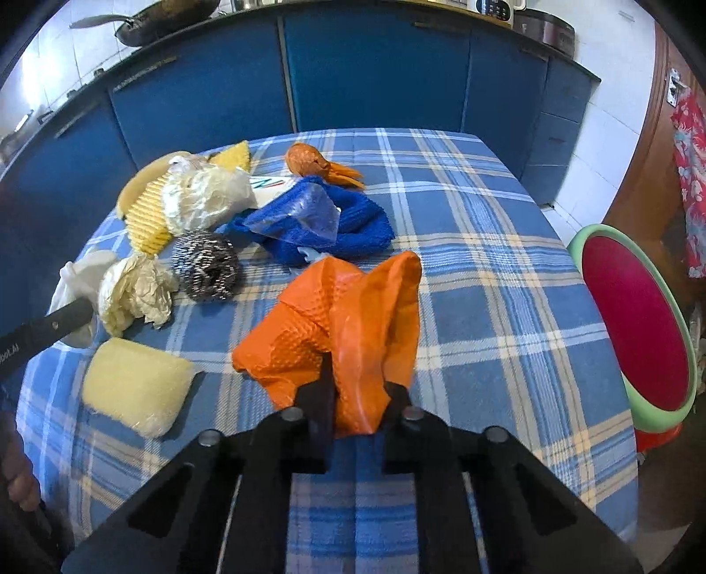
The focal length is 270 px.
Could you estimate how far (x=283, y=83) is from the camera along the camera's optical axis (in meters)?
0.423

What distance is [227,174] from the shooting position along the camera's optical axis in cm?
15.7

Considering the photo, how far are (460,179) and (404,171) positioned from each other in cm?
5.6

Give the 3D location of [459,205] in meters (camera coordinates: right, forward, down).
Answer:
(0.092, 0.209, -0.074)

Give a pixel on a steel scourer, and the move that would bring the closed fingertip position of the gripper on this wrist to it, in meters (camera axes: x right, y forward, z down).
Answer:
(204, 264), offset (-0.085, 0.009, -0.052)

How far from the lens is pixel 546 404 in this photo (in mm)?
110

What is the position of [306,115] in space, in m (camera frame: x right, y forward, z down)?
(-0.098, 0.497, -0.388)

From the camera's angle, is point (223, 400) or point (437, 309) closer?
point (223, 400)

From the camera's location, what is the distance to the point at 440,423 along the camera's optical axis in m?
0.073

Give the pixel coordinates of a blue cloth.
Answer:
[365,221]

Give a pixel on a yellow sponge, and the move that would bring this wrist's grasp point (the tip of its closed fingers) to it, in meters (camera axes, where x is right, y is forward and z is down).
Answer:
(136, 389), offset (-0.115, -0.026, 0.015)

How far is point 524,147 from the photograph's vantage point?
0.744m

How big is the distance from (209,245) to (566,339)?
229mm

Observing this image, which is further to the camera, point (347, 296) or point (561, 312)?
point (561, 312)

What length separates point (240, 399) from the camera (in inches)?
4.88

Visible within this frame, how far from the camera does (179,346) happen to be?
14.3 centimetres

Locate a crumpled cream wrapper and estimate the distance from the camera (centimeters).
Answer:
(136, 291), 13.6 centimeters

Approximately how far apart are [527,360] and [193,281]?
19.7cm

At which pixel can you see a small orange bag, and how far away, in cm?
[308, 160], 18.0 cm

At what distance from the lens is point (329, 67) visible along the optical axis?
42.2 cm

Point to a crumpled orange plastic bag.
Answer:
(348, 318)

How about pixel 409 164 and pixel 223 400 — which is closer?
pixel 223 400

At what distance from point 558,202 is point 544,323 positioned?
1.405m
